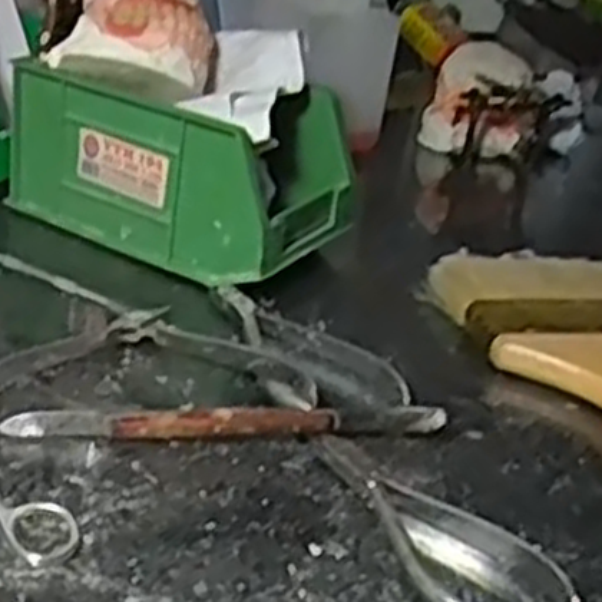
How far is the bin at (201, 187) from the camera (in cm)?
60.7
